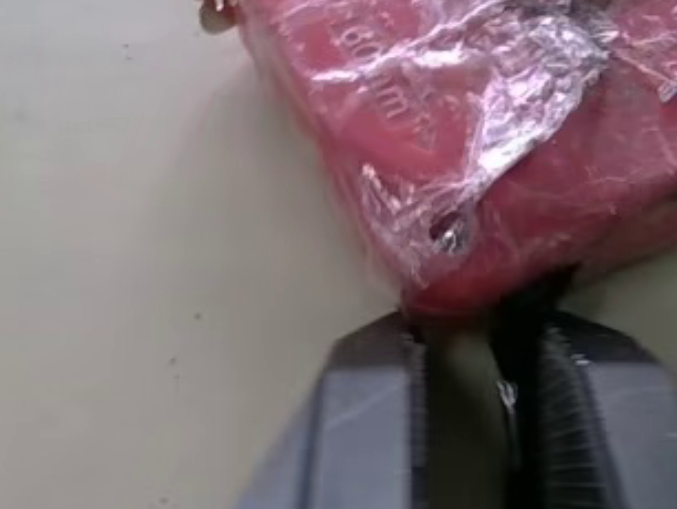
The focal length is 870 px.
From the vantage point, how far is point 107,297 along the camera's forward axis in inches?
4.17

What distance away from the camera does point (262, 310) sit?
0.10m

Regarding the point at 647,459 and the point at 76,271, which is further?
the point at 76,271

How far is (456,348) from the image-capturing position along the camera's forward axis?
10.0 centimetres

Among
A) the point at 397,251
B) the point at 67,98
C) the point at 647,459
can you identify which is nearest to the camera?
the point at 647,459

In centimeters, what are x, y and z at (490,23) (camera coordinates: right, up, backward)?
(1.8, 2.7, -10.1)

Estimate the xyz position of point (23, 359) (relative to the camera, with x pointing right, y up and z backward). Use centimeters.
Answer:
(-3.6, -1.2, -10.3)

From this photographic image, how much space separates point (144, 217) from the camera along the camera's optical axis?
0.11 meters

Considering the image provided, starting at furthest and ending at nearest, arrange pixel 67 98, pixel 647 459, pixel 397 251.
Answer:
pixel 67 98
pixel 397 251
pixel 647 459

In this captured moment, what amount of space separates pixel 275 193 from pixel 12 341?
0.04 m

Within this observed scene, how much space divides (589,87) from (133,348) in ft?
0.20

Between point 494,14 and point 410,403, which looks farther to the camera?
point 494,14

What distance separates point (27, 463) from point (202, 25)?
0.06 meters

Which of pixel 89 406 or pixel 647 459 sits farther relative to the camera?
pixel 89 406

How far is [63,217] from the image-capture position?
11.2 centimetres

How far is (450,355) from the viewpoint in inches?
3.93

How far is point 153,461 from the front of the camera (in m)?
0.10

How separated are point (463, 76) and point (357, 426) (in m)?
0.04

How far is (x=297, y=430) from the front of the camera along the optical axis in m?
0.08

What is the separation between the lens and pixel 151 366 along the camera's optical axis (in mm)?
101

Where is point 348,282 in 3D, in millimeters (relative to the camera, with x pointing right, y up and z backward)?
(1, -3, -106)

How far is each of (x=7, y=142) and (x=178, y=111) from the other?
2.3cm

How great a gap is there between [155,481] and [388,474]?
0.119 ft
